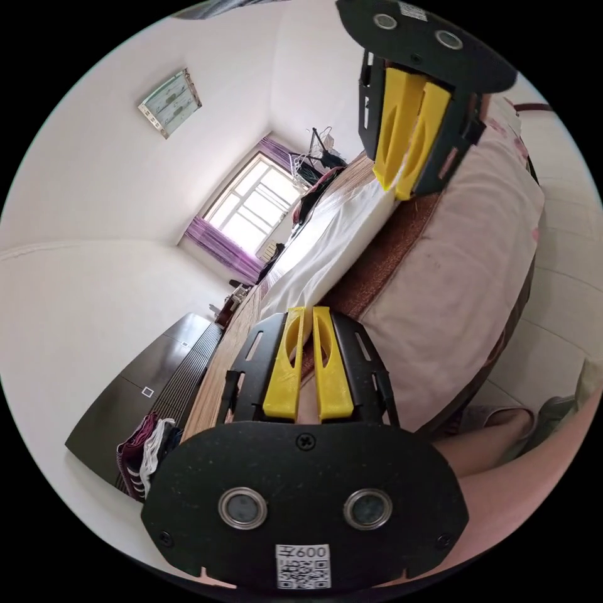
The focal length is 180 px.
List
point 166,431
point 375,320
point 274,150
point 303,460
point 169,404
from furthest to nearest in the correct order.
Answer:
point 274,150
point 169,404
point 166,431
point 375,320
point 303,460

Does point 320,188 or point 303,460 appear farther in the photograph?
point 320,188

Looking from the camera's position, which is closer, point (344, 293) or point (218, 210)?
point (344, 293)

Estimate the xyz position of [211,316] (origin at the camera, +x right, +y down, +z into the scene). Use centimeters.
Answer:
(-206.8, 18.9, 357.3)

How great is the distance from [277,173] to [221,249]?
10.463 ft

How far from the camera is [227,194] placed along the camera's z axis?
190.92 inches

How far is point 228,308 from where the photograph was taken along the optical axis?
344.7 cm

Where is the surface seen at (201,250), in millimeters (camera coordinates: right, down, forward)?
(-3439, -1887, 5091)

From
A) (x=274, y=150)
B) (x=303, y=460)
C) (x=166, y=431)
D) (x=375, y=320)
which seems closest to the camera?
(x=303, y=460)

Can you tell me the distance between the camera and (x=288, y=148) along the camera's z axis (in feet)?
14.53

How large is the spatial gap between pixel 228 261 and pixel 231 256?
7.06 inches

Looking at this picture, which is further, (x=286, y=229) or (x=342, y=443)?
(x=286, y=229)

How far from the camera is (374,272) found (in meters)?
0.22

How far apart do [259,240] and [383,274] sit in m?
6.07

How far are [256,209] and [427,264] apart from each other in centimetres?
630.2

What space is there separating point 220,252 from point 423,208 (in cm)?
593.8

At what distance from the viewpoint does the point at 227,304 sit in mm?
3422

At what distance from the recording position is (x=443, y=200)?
176mm

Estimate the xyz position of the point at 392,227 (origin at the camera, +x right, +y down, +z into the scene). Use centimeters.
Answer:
(13.3, -12.2, 23.4)

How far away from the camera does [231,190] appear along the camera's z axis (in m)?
4.84

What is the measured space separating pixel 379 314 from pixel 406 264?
0.236ft

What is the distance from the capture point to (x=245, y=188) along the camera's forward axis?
4980 millimetres

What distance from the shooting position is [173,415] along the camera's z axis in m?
1.36
